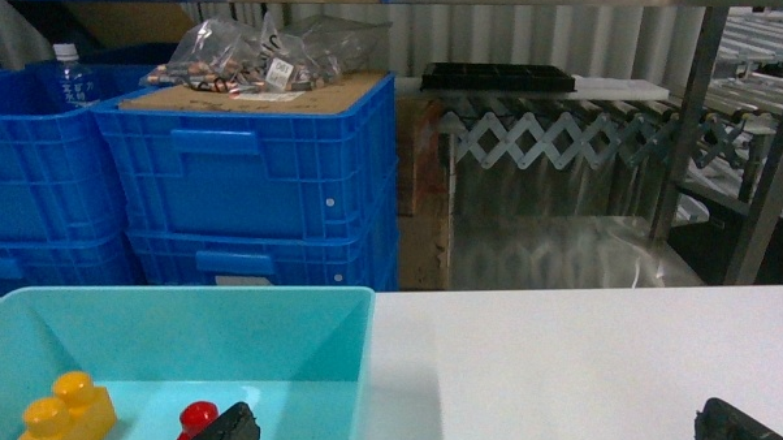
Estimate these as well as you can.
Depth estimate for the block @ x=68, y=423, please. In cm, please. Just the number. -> 39.2
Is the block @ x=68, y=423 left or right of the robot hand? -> left
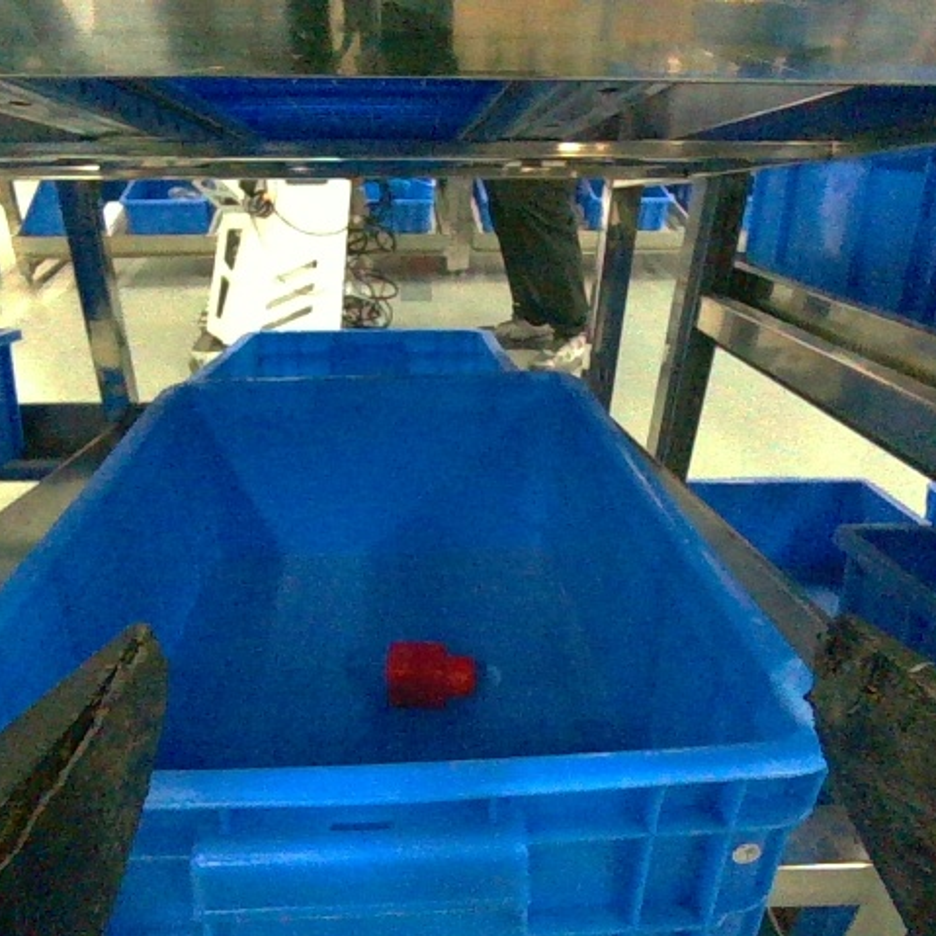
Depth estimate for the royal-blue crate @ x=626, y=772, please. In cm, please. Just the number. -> 24.1
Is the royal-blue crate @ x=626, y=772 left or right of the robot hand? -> right
